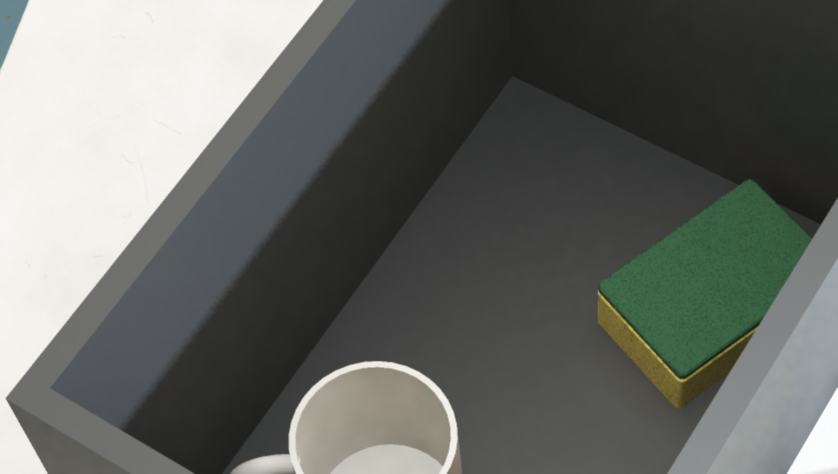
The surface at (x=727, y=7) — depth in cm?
About 97.6 centimetres.
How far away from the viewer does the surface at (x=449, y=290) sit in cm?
About 107.8 centimetres.
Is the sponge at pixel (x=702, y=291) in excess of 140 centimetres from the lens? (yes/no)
No.
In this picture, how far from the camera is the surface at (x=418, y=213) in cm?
About 110.3 centimetres.
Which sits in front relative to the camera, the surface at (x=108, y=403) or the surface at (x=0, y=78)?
The surface at (x=108, y=403).
